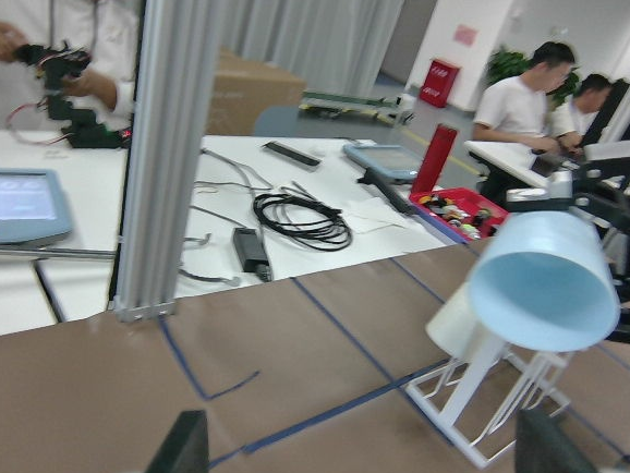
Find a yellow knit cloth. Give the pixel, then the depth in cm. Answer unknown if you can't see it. unknown
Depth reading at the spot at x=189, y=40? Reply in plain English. The spot at x=189, y=40 sits about 46.3 cm away.
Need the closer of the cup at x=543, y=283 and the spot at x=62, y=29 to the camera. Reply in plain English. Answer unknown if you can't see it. The cup at x=543, y=283 is in front.
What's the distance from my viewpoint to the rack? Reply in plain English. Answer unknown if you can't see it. I'd say 69.0 cm.
